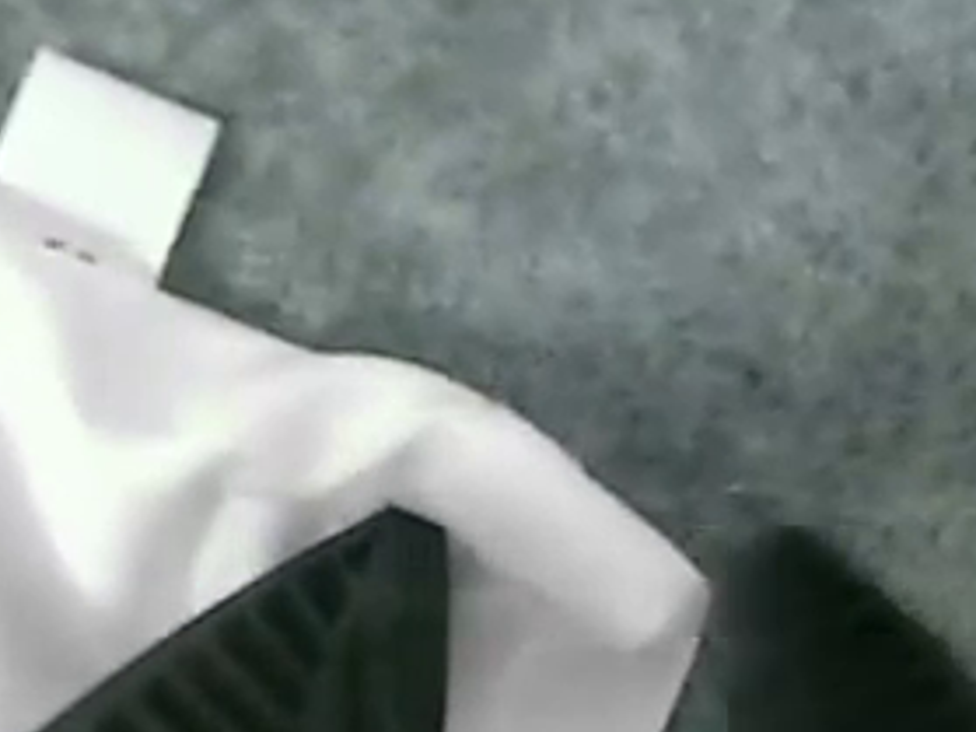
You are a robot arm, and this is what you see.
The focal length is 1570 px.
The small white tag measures 0.014 m across.
